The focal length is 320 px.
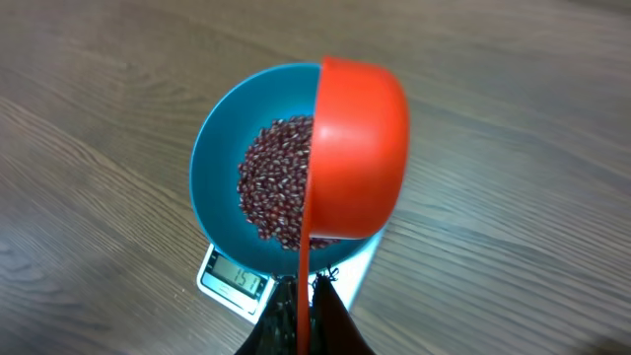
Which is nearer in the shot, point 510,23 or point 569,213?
point 569,213

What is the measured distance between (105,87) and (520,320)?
1.793 ft

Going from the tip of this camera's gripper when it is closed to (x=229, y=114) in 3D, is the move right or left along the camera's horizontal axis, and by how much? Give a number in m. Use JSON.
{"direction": "left", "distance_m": 0.072}

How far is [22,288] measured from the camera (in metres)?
0.392

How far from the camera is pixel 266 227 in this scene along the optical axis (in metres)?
0.286

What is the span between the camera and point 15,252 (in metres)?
0.406

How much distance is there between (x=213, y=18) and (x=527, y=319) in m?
0.480

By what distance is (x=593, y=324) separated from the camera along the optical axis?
0.264m

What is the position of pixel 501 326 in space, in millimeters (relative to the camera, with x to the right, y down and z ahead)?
(165, 132, 278)

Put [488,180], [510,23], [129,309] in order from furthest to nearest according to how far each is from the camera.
[129,309]
[510,23]
[488,180]

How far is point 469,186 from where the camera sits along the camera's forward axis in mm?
307

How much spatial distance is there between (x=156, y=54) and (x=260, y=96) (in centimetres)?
23.5

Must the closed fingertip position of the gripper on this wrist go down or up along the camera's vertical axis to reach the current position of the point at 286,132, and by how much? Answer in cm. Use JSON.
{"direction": "up", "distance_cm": 7.6}

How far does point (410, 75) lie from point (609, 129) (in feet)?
0.616

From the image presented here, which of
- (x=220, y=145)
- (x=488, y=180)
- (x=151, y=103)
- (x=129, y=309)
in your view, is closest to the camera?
(x=220, y=145)

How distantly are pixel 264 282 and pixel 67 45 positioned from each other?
17.92 inches

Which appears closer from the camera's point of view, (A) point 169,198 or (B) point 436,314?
(B) point 436,314

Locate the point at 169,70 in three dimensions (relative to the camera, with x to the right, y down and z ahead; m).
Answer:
(-0.187, -0.137, 0.414)

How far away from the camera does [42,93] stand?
1.489 feet

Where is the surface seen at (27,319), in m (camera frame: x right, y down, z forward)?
(-0.343, 0.173, 0.381)

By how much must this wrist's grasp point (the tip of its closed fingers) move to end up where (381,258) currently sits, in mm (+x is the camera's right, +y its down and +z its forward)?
(66, 46, 216)

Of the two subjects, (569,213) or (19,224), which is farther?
(19,224)

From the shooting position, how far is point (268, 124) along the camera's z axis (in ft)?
1.022

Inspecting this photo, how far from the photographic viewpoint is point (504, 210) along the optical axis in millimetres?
296

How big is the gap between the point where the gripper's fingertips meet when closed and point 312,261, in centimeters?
16.4

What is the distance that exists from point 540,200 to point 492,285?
9.0cm

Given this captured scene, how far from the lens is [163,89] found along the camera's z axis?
0.410 meters
